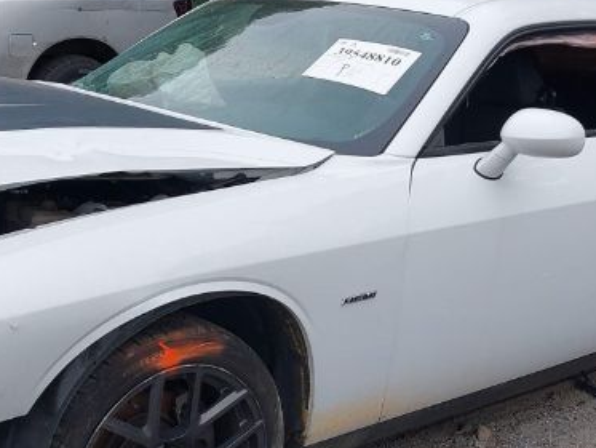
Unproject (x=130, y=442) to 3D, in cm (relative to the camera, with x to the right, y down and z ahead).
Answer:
(-43, 56, 290)

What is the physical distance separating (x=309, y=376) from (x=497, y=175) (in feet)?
2.91

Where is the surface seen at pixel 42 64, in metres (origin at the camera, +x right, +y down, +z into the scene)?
(-1.79, -1.11, 7.94)

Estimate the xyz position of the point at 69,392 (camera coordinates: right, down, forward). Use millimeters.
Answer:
(-548, 404, 2705)

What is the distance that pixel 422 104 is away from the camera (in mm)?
3566

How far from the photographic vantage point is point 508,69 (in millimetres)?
3965

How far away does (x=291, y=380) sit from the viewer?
326 centimetres

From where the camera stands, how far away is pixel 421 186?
343cm

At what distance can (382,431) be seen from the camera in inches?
141

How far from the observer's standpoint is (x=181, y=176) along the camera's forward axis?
328 centimetres

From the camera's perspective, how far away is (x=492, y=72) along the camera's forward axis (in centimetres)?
387

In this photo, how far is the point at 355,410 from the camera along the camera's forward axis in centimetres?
341

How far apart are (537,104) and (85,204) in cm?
169

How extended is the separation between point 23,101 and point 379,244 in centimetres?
125

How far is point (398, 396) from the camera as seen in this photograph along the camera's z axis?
352 cm
